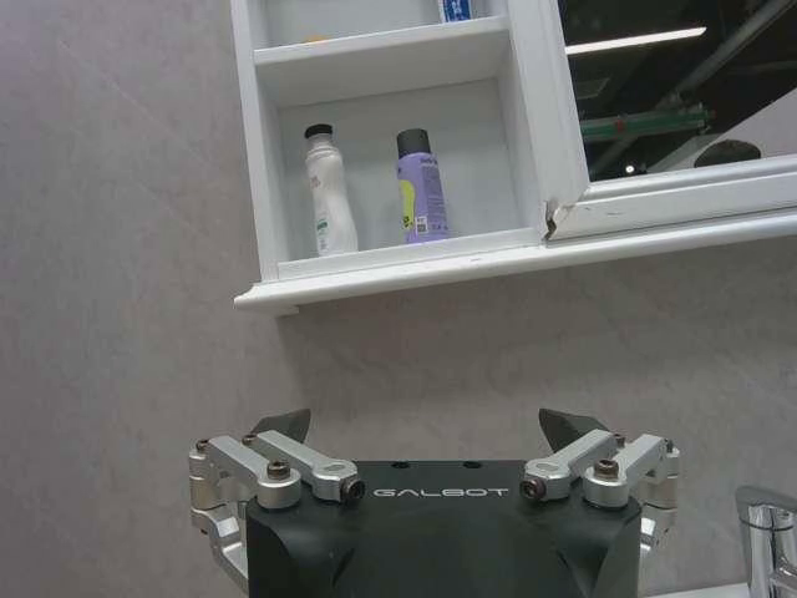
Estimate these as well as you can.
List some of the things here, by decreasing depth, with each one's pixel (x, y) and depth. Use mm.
white wall cabinet: [493, 94], 584 mm
white bottle: [336, 233], 504 mm
purple bottle: [425, 219], 488 mm
chrome faucet: [767, 518], 449 mm

